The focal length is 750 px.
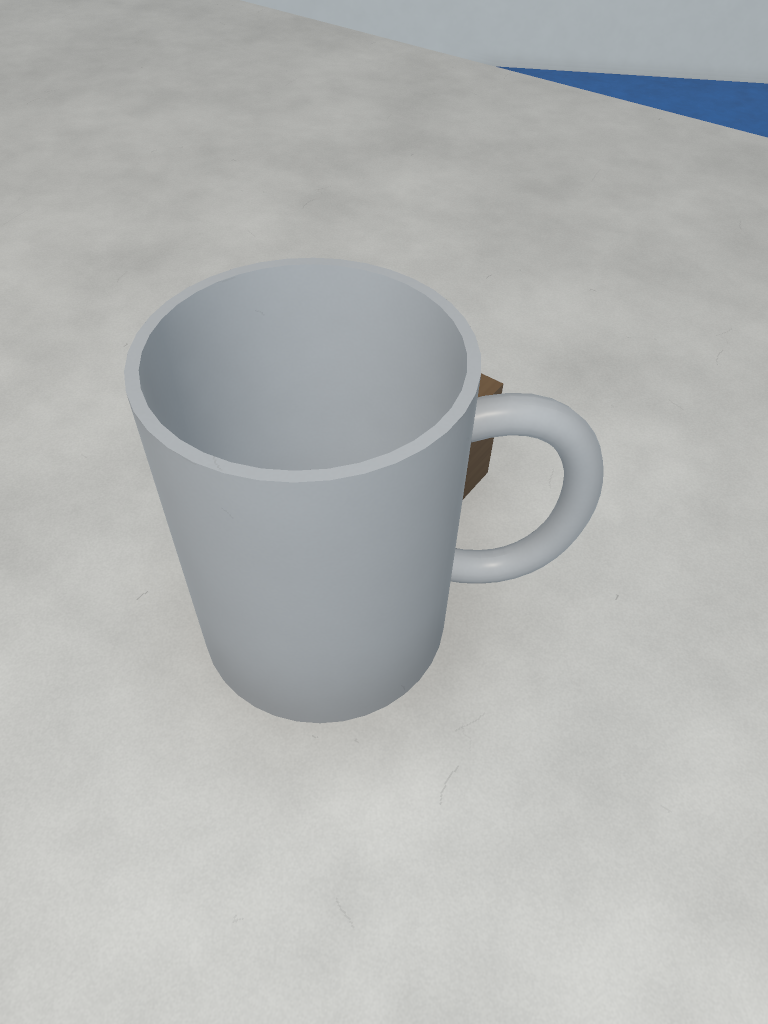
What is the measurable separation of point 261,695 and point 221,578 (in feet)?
0.177

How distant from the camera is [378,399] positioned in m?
0.213

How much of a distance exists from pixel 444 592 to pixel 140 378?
0.317 feet

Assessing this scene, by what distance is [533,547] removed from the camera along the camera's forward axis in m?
0.212

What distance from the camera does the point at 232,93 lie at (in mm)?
506

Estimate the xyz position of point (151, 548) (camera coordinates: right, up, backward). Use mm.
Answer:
(-79, -12, -255)

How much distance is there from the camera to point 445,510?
6.68 inches

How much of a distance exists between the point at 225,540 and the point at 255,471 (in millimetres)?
24

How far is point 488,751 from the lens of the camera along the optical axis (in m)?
0.211

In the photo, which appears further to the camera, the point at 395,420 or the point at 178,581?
the point at 178,581

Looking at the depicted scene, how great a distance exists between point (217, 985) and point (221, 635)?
0.264 ft

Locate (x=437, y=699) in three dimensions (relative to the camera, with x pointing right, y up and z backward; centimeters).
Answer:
(1.6, -5.5, -22.1)

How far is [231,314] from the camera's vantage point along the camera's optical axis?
188mm

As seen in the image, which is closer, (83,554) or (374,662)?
(374,662)

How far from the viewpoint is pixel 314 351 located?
0.674 ft

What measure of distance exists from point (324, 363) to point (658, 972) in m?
0.173

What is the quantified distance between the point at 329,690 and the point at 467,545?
0.081 m

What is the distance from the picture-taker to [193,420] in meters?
0.196

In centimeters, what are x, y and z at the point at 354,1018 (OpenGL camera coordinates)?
(-0.7, -11.5, -17.0)

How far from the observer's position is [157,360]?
0.172 metres

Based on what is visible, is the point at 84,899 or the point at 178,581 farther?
the point at 178,581
